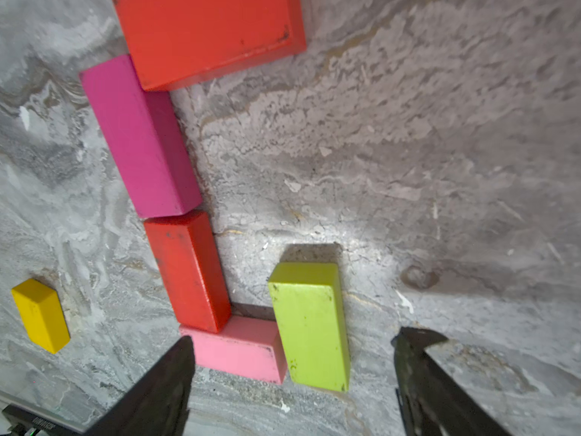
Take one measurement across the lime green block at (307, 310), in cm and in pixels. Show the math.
Physical size ≈ 6.2 cm
Opposite edges: (302, 262), (316, 387)
Size in the image = √((316 - 302)² + (387 - 262)²) = 126 px
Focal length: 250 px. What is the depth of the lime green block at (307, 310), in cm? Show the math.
Distance from the camera = focal length · physical size / size in the image = 250 · 6.2 / 126 = 12.3 cm
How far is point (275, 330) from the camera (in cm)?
13.2
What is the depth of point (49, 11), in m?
0.109
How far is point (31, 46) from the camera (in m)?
0.119
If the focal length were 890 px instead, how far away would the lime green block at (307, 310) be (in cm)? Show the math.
Distance from the camera = focal length · physical size / size in the image = 890 · 6.2 / 126 = 43.8 cm
